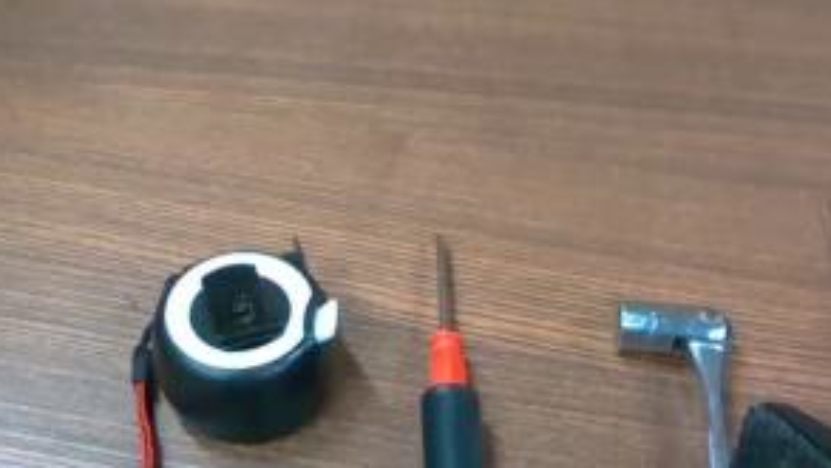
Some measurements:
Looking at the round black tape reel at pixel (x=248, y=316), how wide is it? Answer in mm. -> 51 millimeters
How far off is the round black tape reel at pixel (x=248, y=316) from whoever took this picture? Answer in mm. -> 272 millimeters
